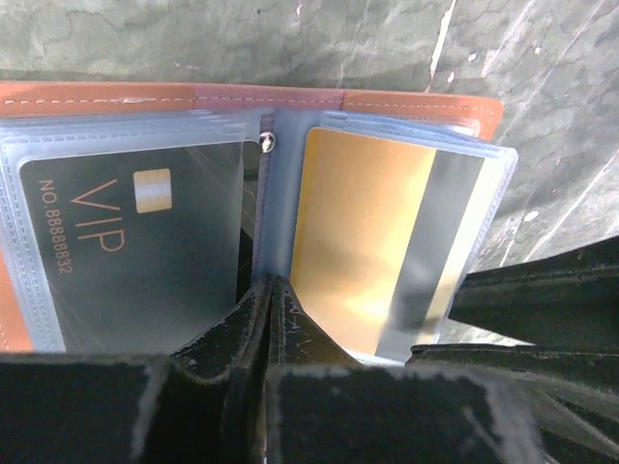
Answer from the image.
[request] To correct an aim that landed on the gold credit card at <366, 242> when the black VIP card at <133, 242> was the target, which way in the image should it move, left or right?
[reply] Left.
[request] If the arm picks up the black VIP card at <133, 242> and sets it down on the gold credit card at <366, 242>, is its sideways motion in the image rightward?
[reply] Yes.
